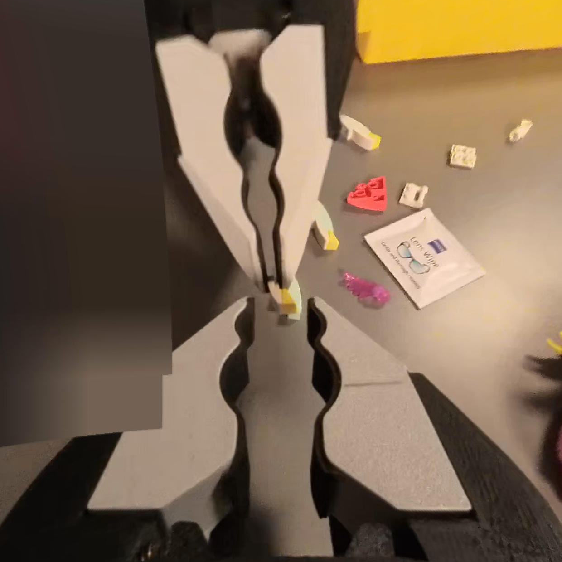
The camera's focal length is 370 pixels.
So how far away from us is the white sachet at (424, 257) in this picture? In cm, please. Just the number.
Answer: 21.8
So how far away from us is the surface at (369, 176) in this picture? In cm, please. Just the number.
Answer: 25.8
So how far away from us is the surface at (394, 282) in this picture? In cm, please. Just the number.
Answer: 21.1
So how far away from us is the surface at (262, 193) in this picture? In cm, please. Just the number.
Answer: 24.6
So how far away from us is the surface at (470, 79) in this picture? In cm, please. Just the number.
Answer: 32.6
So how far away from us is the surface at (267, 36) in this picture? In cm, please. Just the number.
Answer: 17.1
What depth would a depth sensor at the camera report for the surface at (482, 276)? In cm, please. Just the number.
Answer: 21.4
